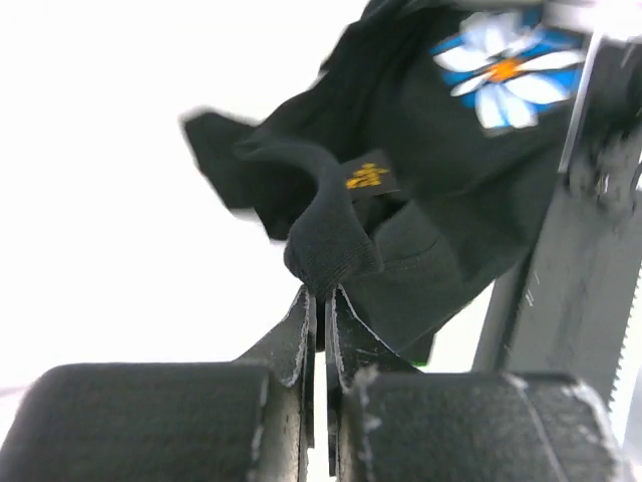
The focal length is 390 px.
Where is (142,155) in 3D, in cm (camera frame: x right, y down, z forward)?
(-21.3, -10.1, 45.4)

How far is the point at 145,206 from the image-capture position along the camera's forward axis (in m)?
0.444

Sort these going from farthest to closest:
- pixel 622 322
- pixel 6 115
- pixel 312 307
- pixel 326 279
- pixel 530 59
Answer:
pixel 6 115 > pixel 622 322 > pixel 530 59 > pixel 326 279 > pixel 312 307

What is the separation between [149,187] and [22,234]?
0.152 metres

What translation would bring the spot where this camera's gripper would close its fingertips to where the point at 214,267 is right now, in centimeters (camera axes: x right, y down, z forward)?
(-12.2, 0.9, 28.2)

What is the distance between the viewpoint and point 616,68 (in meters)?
0.435

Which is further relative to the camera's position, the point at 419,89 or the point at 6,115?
the point at 6,115

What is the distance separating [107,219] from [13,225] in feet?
0.357

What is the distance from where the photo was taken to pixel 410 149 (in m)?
0.280

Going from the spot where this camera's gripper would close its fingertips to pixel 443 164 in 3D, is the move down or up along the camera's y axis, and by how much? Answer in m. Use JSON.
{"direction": "up", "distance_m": 0.074}

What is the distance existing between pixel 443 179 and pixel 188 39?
0.381 meters

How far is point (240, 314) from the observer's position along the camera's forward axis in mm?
422

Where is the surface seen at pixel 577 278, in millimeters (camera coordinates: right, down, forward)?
(271, 39, 422)

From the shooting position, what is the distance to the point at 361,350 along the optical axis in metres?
0.084

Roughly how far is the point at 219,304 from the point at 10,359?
0.229 metres

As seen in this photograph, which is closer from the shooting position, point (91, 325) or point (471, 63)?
point (471, 63)

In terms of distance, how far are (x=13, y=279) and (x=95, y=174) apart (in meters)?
0.146

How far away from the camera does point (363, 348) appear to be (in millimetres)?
85

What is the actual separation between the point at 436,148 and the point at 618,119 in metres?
0.290

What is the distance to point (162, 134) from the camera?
0.458m

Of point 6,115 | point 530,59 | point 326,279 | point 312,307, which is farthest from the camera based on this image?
point 6,115

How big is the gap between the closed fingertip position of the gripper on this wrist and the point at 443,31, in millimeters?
210

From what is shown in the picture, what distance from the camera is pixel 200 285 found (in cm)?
42.8

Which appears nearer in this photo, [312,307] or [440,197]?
[312,307]

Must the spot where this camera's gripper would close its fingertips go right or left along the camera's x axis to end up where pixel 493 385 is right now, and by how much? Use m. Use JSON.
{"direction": "right", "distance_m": 0.016}

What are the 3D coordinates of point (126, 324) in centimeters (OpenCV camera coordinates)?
(-21.6, 8.9, 42.2)

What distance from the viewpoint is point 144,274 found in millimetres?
431
